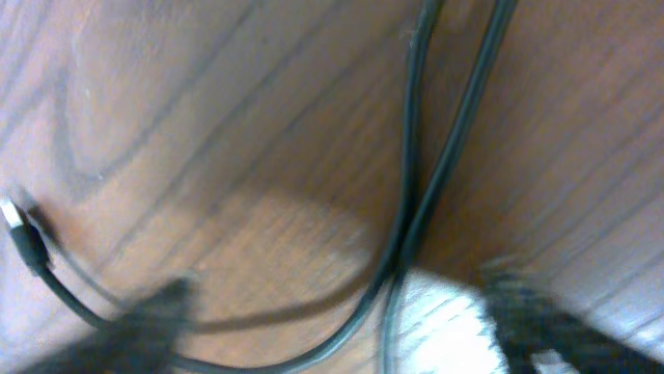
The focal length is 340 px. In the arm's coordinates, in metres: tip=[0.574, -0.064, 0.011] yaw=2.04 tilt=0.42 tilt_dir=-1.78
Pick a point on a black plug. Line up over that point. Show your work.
Black plug: pixel (24, 233)
Where the gripper would land: (347, 281)
Error right in the picture ≈ -0.152 m
Error up in the picture ≈ 0.003 m
Picture right, in the arm's axes = (cos(yaw), sin(yaw)) = (cos(2.04), sin(2.04)) = (-0.452, 0.892)
Picture up, in the arm's axes = (-sin(yaw), cos(yaw)) = (-0.892, -0.452)
Move = error right × picture right + error up × picture up = -0.152 × (-0.452, 0.892) + 0.003 × (-0.892, -0.452) = (0.066, -0.137) m
Goal = tip + move = (0.574, -0.064) + (0.066, -0.137) = (0.640, -0.201) m
Length of the move = √(0.066² + (-0.137)²) = 0.152 m
Already lined up (within 0.02 m)? 0.152 ≥ 0.02, so no
